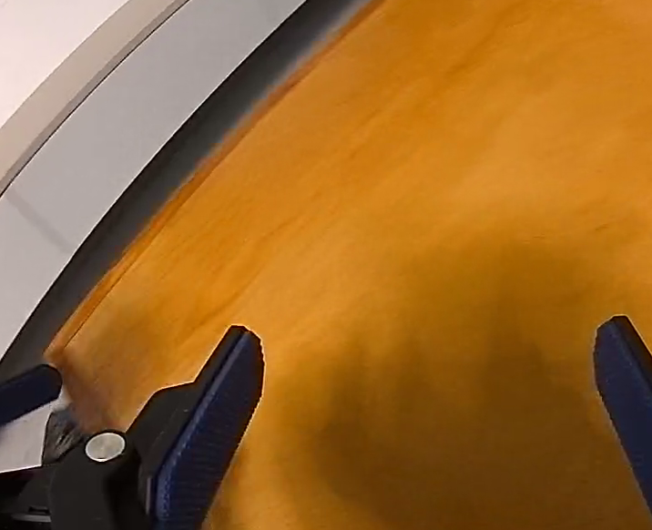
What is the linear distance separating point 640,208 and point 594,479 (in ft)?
0.350

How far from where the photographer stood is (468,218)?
228 mm

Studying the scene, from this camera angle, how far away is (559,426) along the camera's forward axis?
163 millimetres

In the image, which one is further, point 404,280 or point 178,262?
point 178,262

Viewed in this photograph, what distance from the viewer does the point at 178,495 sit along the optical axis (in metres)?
0.079

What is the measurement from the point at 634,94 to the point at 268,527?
243 mm

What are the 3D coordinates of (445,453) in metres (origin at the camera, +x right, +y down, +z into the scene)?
(0.038, 0.064, 0.177)

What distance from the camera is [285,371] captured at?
0.227 metres

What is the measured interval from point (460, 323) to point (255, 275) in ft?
0.349

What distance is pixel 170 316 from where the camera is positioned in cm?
27.9

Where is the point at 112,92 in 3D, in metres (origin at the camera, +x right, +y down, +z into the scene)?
(-0.377, -0.280, 0.882)

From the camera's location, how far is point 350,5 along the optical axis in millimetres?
1338

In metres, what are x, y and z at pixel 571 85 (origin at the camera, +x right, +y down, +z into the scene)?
(0.119, -0.087, 0.243)

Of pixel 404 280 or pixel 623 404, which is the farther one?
pixel 404 280

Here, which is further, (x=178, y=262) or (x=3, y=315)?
(x=3, y=315)

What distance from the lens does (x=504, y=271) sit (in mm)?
205

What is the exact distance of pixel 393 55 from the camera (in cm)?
32.8

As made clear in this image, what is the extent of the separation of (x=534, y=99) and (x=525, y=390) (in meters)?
0.149

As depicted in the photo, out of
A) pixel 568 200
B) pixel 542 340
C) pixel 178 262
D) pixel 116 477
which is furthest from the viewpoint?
pixel 178 262

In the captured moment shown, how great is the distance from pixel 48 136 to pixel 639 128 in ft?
2.870

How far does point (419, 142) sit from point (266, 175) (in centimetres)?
9.0

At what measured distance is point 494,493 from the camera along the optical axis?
16.1cm

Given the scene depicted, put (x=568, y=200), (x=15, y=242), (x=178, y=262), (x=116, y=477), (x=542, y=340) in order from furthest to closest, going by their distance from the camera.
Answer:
(x=15, y=242)
(x=178, y=262)
(x=568, y=200)
(x=542, y=340)
(x=116, y=477)
